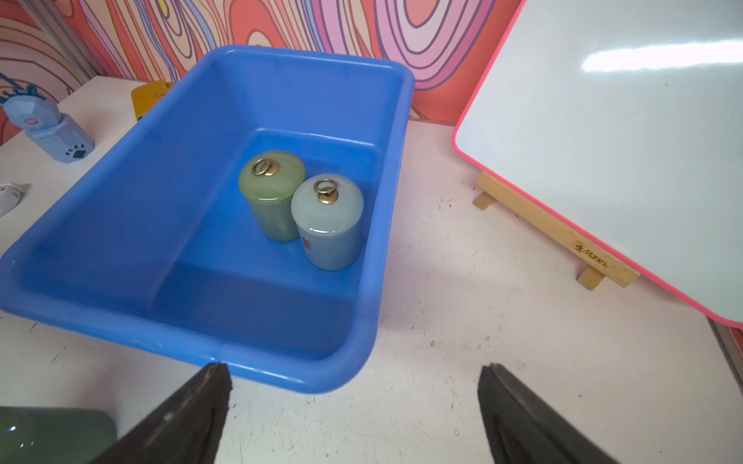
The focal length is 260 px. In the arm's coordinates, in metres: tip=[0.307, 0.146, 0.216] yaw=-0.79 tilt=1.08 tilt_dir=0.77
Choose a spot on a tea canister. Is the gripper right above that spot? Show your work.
Tea canister: at (274, 173)
Going straight down, the gripper lands at: (359, 412)
Offset right in the image ~ -0.101 m
Offset up in the image ~ 0.212 m
Image right, in the arm's axes = (cos(yaw), sin(yaw)) = (cos(-0.79), sin(-0.79)) = (0.704, -0.710)
Image up, in the arm's axes = (-sin(yaw), cos(yaw)) = (0.710, 0.704)
Move = offset right * image right + offset up * image up = -0.101 * (0.704, -0.710) + 0.212 * (0.710, 0.704) = (0.079, 0.221) m
New position = tip + move = (0.307, 0.146) + (0.079, 0.221) = (0.386, 0.367) m
Length of the move = sqrt(0.079**2 + 0.221**2) = 0.235 m
Lined up (within 0.02 m)? 0.235 >= 0.02, so no
